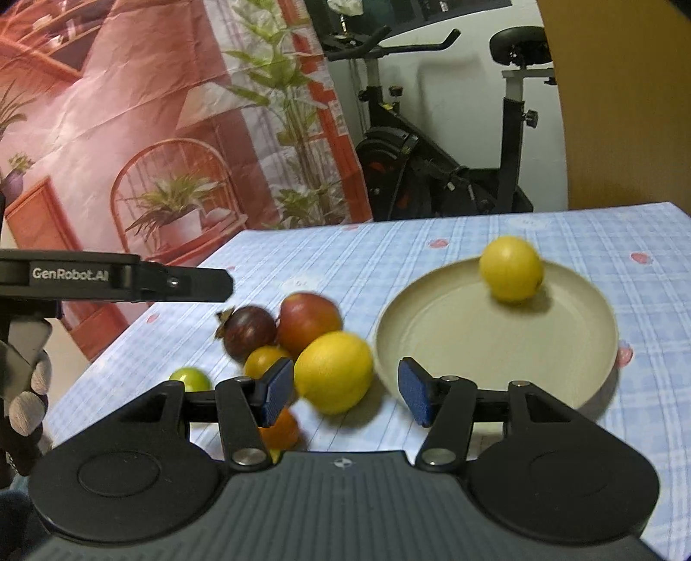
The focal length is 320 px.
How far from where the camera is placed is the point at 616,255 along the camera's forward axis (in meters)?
0.264

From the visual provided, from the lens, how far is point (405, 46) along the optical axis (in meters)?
0.994

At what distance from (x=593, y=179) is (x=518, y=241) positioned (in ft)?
1.210

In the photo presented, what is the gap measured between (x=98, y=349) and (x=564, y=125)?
1.318 metres

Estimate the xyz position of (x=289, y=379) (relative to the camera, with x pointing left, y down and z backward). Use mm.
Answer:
(21, 35, -122)

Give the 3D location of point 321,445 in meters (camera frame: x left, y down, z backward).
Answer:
(0.016, 0.112, -0.212)

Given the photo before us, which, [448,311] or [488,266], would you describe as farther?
[448,311]

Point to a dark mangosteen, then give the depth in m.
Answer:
(249,331), 0.273 m

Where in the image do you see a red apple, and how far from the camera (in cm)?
(308, 322), 25.9 cm

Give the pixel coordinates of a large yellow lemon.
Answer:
(334, 371)

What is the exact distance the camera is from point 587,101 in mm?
339

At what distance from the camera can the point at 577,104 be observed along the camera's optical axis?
0.359m

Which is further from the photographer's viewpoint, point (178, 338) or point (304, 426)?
point (178, 338)

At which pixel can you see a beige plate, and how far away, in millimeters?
[454,345], 248 millimeters

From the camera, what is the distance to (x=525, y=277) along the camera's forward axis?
0.230m

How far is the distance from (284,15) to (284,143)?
519 mm

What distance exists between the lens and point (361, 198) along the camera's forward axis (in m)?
1.266

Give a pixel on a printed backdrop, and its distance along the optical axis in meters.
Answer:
[130, 130], 0.710 meters

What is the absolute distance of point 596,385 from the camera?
0.146m

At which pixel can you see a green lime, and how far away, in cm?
(190, 379), 25.4 cm

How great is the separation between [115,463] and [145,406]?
0.028 metres

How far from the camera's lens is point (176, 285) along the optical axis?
0.461 ft

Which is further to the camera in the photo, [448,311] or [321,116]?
[321,116]
